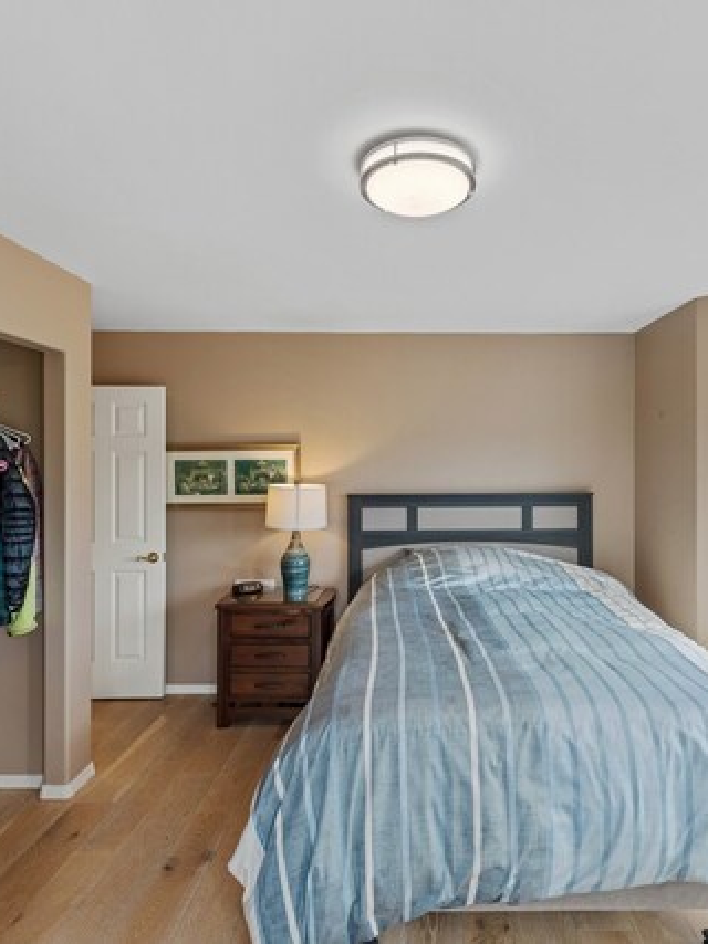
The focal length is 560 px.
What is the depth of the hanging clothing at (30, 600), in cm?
238.7
